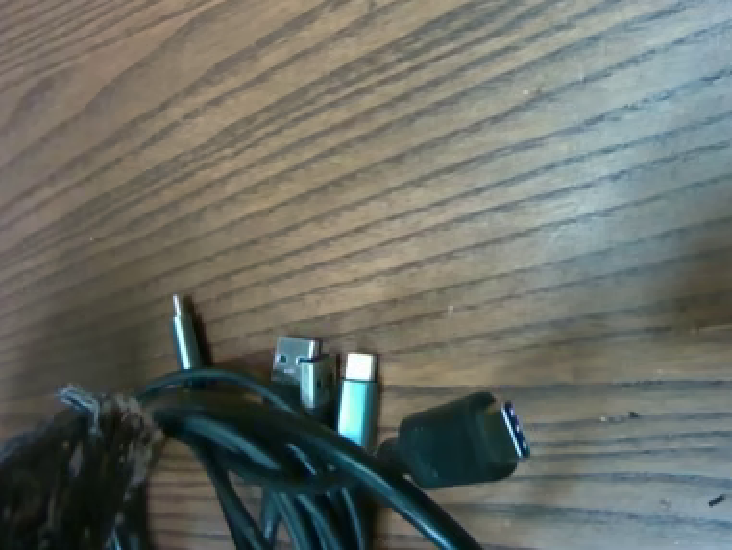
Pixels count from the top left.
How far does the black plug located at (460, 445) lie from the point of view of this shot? 9.5 centimeters
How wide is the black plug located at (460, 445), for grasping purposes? 1.2 centimeters
